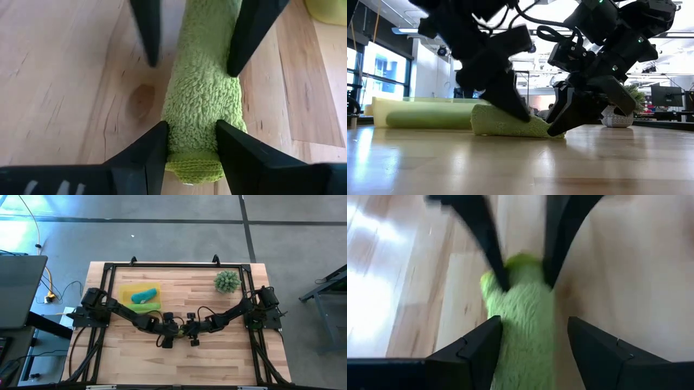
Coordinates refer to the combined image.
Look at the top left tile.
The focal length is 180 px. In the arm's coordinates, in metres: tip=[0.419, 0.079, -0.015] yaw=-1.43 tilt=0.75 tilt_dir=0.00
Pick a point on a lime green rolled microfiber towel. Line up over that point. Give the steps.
Lime green rolled microfiber towel: pixel (202, 103)
Going straight down, the gripper lands at: (191, 128)
Gap right in the picture ≈ 0.004 m
Gap up in the picture ≈ 0.011 m
Picture right, in the arm's axes = (cos(yaw), sin(yaw)) = (cos(-1.43), sin(-1.43)) = (0.140, -0.990)
Picture up, in the arm's axes = (-sin(yaw), cos(yaw)) = (0.990, 0.140)
Move = gap right * picture right + gap up * picture up = 0.004 * (0.140, -0.990) + 0.011 * (0.990, 0.140) = (0.011, -0.002) m
Target = tip + move = (0.419, 0.079) + (0.011, -0.002) = (0.430, 0.077) m
Distance to move = sqrt(0.011^2 + (-0.002)^2) = 0.011 m
Already lined up (within 0.02 m)? 0.011 < 0.02, so yes
